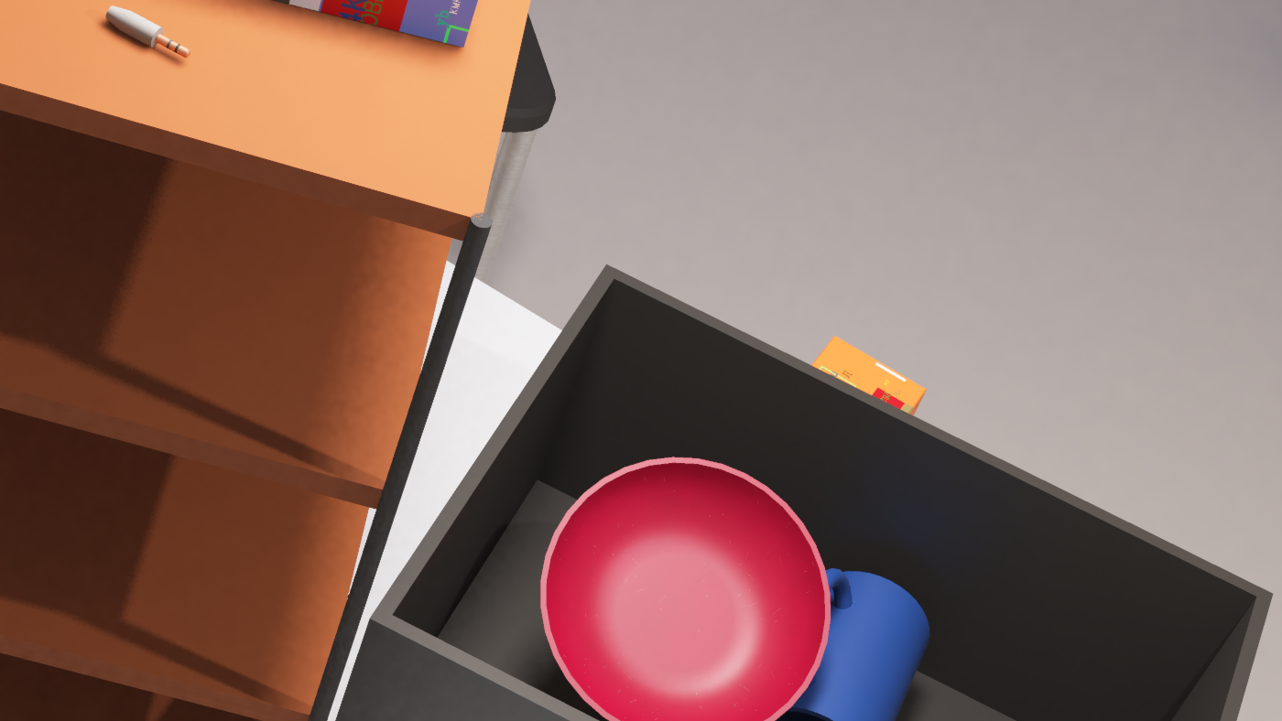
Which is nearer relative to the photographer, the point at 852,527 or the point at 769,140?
the point at 852,527

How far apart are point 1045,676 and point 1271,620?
5.144ft

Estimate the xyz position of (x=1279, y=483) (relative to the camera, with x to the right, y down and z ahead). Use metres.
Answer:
(0.758, 0.146, 3.173)

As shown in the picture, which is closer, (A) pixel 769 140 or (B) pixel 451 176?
(B) pixel 451 176

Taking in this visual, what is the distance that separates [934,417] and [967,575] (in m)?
1.600

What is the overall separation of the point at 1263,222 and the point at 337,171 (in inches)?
106.88

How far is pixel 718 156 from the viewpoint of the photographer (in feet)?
10.854

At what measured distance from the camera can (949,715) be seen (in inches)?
60.29

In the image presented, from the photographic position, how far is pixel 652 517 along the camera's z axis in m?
1.428

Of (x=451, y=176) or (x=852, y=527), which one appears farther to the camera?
(x=852, y=527)

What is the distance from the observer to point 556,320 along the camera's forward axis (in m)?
3.017

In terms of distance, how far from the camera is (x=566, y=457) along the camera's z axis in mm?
1550

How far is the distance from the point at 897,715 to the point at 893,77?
2.098 meters

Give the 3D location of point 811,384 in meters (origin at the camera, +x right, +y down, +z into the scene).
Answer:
(0.093, 0.013, 1.451)

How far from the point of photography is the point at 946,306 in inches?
127.09

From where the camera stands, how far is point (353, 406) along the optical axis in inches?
44.22

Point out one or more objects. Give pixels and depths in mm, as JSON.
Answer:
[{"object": "plug", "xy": [143, 29], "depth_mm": 1002}]

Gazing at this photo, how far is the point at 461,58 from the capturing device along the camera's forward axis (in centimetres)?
105.6
